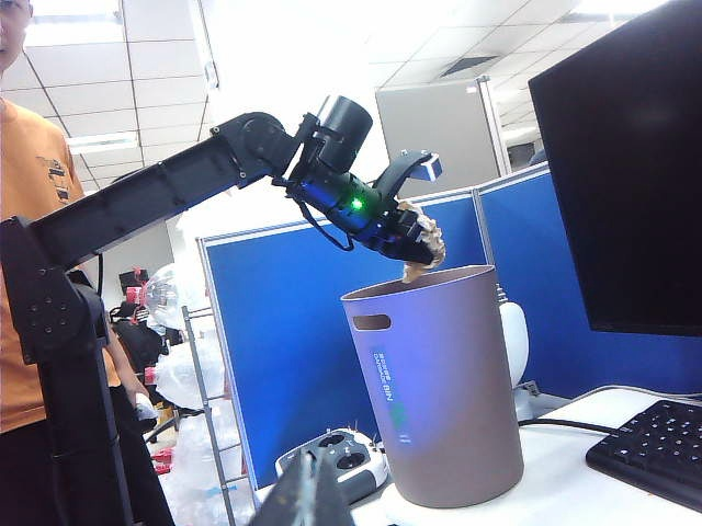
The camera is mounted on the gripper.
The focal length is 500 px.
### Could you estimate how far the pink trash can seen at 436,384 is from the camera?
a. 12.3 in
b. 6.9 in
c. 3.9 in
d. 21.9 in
d.

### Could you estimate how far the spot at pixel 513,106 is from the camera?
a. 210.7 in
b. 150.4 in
a.

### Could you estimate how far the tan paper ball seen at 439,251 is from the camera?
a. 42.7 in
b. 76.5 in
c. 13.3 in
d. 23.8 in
d.

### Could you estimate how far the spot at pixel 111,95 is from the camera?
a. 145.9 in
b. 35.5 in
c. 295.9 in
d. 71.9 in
a.

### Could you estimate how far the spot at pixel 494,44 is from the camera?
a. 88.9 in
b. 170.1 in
b.

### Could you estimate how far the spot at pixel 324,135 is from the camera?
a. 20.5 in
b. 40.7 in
a.

